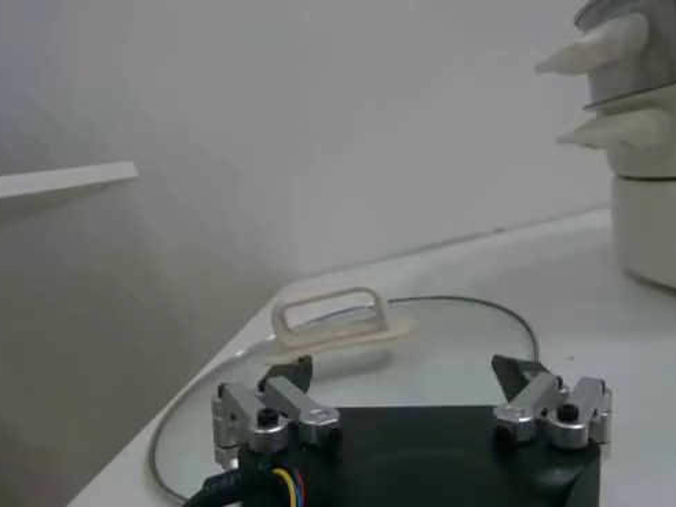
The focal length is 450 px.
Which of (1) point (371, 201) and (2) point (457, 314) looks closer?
(2) point (457, 314)

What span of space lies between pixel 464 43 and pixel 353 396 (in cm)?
52.2

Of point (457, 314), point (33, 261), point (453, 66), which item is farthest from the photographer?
point (33, 261)

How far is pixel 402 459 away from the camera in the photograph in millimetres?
137

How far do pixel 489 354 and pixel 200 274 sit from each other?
1.875 ft

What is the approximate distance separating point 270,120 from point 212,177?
12.9 centimetres

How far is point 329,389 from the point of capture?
0.331m

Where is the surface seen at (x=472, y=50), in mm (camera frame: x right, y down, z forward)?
(189, -283, 616)

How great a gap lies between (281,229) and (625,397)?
57.1 cm

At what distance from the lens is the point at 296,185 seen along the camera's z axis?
0.706m

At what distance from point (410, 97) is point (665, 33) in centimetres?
41.5

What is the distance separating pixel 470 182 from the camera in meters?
0.659

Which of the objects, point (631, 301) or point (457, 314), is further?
point (457, 314)

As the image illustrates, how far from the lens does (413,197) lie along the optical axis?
67.9cm

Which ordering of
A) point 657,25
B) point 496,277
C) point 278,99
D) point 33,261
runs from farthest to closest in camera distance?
point 33,261 > point 278,99 > point 496,277 > point 657,25

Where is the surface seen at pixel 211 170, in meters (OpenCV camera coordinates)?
(-0.194, -0.129, 0.724)

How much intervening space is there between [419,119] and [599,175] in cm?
27.5

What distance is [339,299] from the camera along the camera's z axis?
21.78 inches

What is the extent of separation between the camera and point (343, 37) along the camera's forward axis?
2.108 ft

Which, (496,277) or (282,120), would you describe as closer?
(496,277)

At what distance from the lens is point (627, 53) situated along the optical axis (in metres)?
0.274

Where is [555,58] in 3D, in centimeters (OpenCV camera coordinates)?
(15.8, -14.1, 31.3)

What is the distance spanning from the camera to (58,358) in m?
0.867
